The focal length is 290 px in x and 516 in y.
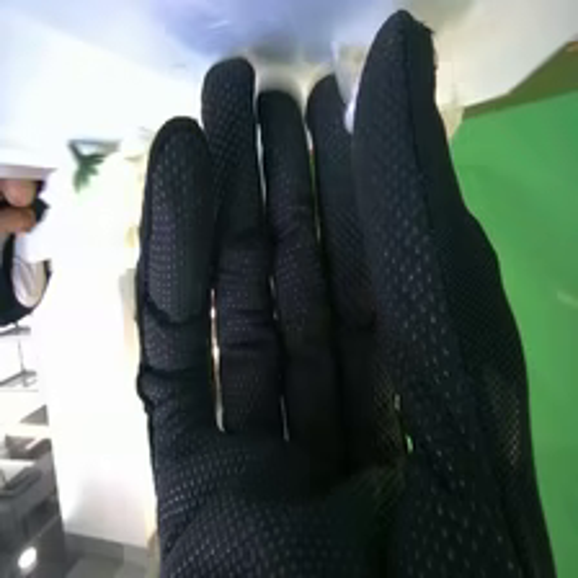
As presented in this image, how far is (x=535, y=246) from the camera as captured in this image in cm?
92.3

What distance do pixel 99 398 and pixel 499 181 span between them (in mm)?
3240

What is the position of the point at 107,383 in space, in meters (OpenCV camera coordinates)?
(-1.771, 0.518, 2.772)

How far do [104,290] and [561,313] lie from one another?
316.5 centimetres

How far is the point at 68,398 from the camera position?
2850 mm

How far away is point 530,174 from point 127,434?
314.3 cm

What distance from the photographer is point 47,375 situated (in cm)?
287.3

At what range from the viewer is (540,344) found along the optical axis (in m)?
0.958

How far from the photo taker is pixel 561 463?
991mm

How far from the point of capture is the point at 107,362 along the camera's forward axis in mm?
2758

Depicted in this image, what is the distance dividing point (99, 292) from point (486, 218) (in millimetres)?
3024

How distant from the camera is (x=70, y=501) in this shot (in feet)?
9.591

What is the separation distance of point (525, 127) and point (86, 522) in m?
3.804

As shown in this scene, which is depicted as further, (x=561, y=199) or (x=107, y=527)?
(x=107, y=527)

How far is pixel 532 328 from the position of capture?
3.148ft

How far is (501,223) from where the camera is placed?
37.57 inches

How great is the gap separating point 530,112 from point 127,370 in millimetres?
3027

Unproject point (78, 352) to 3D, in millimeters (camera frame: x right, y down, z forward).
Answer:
(-2063, 355, 2797)

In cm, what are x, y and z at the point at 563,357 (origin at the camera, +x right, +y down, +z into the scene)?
(88.4, 12.9, 94.1)
